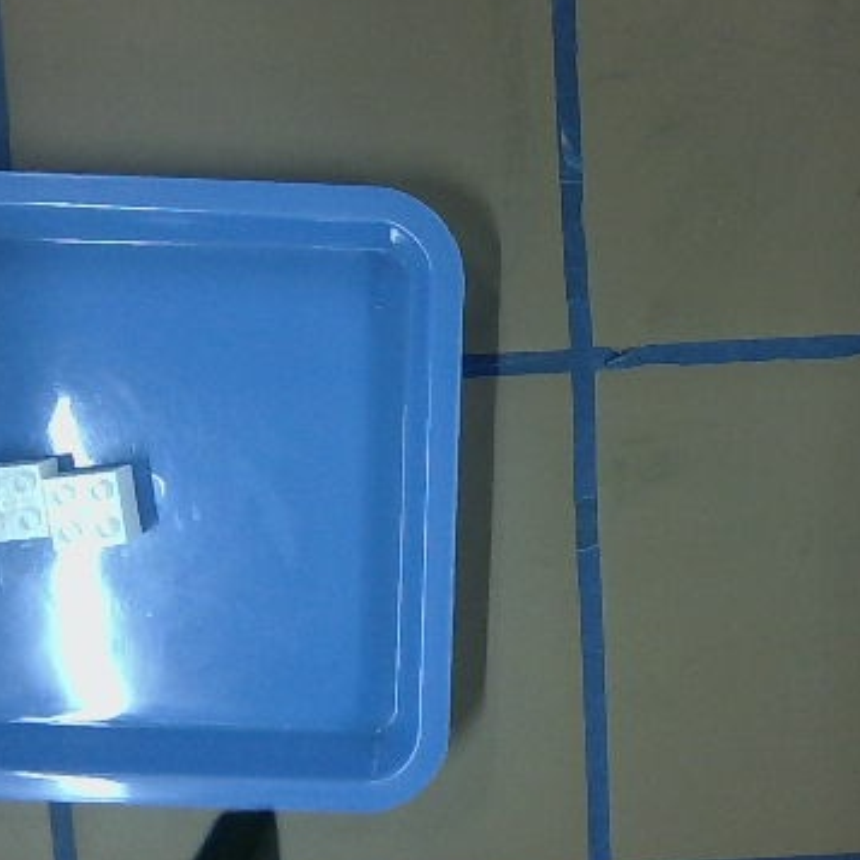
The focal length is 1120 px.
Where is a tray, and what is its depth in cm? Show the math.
Pixel: (237, 328)
Endpoints: (92, 802), (112, 176)
Apparent size = √((112 − 92)² + (802 − 176)²) = 626 px
Actual size ≈ 26.5 cm
Distance from the camera = focal length × actual size / apparent size = 1120 × 26.5 / 626 = 47.4 cm
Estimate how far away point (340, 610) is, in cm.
50.4
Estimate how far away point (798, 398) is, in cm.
49.5
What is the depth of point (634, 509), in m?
0.500
